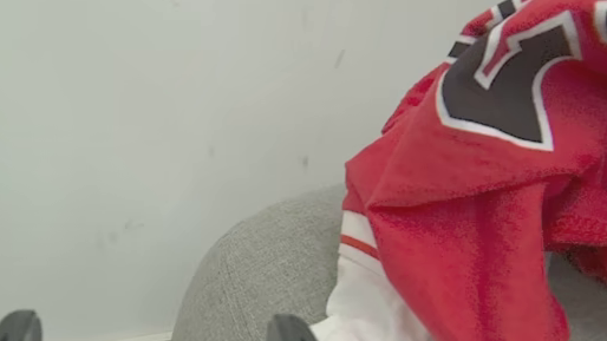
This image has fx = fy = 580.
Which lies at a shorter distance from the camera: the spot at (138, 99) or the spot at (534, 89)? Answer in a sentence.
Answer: The nearer to the camera, of the spot at (138, 99) and the spot at (534, 89), is the spot at (534, 89).
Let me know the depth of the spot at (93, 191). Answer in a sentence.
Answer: In camera coordinates, the spot at (93, 191) has a depth of 529 mm.
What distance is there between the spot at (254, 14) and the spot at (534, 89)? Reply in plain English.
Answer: Straight-line distance, the spot at (254, 14) to the spot at (534, 89): 373 mm.
